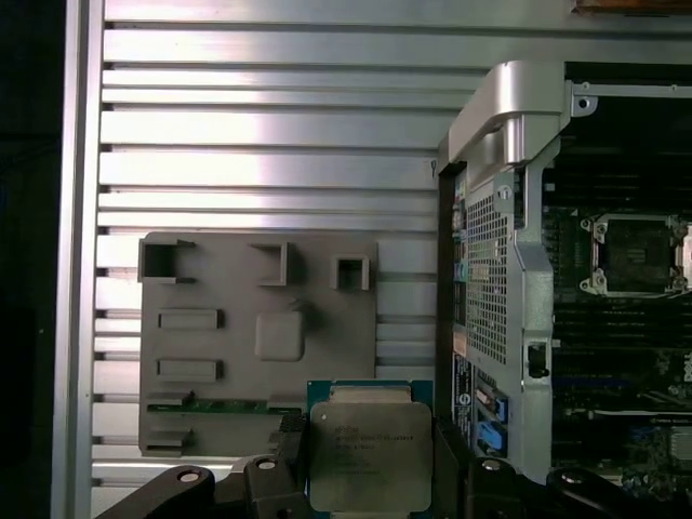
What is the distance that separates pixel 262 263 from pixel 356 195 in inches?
4.31

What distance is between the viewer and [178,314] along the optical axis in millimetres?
389

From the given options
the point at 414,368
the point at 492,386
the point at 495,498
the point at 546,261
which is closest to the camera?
the point at 495,498

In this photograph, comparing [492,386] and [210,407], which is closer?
[492,386]

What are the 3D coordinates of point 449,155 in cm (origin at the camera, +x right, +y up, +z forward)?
(8.7, 9.0, 35.5)

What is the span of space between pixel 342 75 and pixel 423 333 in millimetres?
259

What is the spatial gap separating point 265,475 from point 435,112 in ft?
1.248

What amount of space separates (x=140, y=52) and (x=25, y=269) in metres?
1.147

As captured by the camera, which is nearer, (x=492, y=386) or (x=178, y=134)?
(x=492, y=386)

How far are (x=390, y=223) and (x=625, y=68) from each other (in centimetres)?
21.7

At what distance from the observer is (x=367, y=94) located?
41.1 cm

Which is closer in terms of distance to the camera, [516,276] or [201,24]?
[516,276]

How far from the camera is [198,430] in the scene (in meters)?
0.396

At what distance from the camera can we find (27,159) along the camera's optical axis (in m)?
1.256

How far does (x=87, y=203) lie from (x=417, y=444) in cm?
39.5

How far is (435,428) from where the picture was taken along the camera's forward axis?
14.8cm

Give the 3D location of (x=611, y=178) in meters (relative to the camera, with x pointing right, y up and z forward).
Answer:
(0.242, 0.077, 0.385)

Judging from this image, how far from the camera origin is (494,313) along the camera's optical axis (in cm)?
28.5

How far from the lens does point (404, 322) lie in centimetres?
40.8

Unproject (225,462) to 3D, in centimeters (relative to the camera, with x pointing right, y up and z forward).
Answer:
(-11.0, -18.4, 39.6)

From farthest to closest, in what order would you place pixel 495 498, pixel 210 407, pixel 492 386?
pixel 210 407 > pixel 492 386 > pixel 495 498

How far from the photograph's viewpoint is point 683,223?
15.05 inches

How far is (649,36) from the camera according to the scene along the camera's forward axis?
1.356ft
